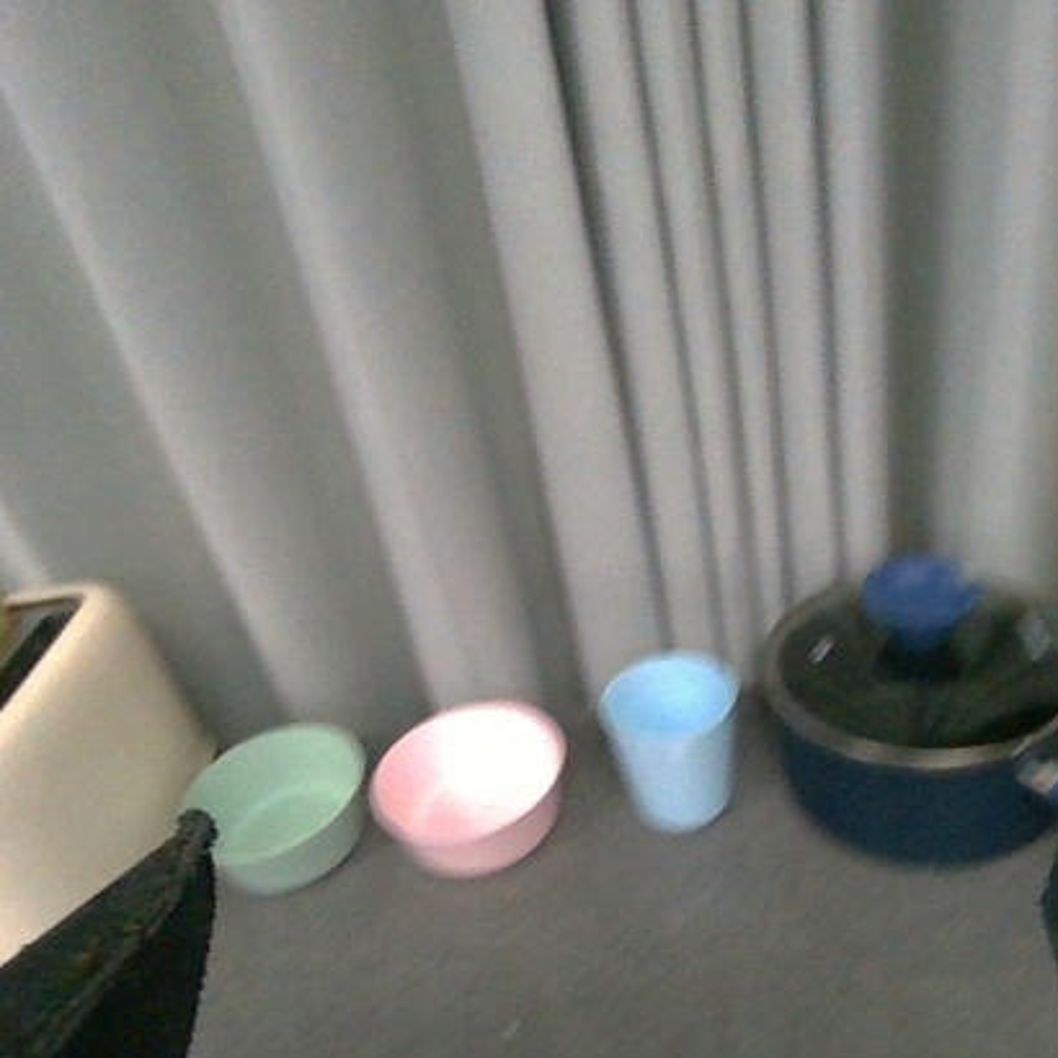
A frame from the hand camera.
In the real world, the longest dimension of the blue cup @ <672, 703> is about 0.104m.
